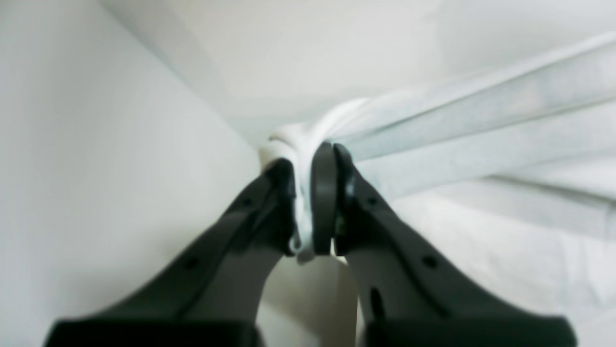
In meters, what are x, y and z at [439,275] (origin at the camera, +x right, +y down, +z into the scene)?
(0.028, 0.022, 0.058)

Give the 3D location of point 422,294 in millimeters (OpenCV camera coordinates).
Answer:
(23, 25, 54)

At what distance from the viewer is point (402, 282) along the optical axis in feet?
0.20

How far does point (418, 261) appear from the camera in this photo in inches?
2.45

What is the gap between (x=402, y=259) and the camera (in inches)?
2.49

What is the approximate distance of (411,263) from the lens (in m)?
0.06

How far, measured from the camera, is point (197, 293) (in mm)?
54

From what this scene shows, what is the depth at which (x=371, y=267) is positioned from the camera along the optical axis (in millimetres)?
80

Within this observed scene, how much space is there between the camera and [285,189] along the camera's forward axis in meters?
0.10

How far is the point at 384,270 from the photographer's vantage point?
0.233 ft

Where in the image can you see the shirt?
(481,135)
